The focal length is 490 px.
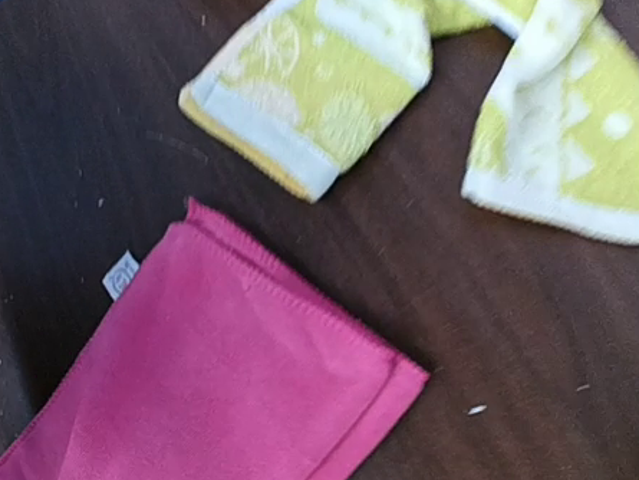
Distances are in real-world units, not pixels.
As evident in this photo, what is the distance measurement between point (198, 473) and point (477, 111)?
0.251 meters

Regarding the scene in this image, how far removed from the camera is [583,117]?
0.810ft

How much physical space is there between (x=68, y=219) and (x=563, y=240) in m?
0.306

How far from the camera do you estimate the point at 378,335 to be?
238mm

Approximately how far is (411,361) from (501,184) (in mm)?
103

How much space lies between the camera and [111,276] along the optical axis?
278 millimetres

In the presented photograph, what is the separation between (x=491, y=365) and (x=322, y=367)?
0.272ft

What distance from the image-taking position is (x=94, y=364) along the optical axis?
0.253m

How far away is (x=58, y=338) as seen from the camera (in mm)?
272

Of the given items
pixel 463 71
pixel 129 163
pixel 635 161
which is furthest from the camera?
pixel 129 163

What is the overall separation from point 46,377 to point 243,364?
138mm

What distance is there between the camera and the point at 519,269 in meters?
0.236

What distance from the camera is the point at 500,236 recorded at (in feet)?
0.798

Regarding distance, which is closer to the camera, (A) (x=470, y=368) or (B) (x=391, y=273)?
(A) (x=470, y=368)

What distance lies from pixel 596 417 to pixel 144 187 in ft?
0.955

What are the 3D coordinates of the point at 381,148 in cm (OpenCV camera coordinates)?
(3.5, -5.2, 27.3)

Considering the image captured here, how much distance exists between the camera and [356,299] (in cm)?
24.6

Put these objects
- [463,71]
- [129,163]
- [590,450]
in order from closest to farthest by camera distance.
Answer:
[590,450] < [463,71] < [129,163]

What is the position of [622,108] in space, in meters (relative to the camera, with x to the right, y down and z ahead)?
(0.178, -0.077, 0.241)

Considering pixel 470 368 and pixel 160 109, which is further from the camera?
pixel 160 109

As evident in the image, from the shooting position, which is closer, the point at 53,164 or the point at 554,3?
the point at 554,3

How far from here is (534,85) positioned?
250mm

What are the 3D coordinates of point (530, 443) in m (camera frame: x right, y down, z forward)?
(0.103, 0.096, 0.206)
